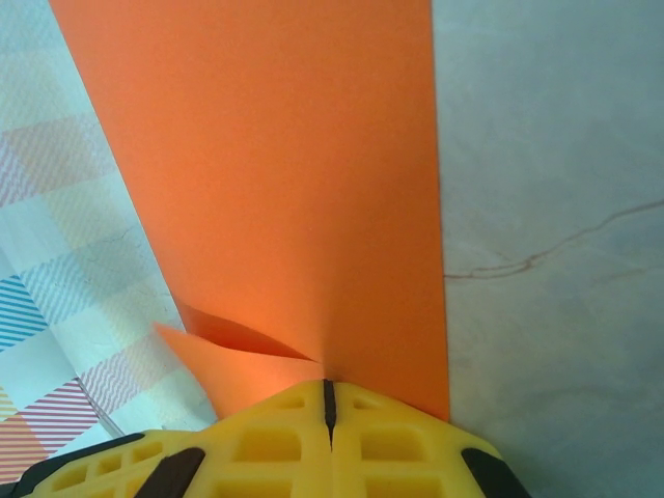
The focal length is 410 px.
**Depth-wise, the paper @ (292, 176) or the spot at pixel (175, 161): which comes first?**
the paper @ (292, 176)

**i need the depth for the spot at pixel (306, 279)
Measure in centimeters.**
approximately 8.2 centimeters

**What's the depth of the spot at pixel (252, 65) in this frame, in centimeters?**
approximately 6.6 centimeters

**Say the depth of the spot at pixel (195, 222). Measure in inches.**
approximately 4.1 inches

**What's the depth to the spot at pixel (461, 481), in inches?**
approximately 2.1 inches

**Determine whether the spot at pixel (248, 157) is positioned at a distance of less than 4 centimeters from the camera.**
no

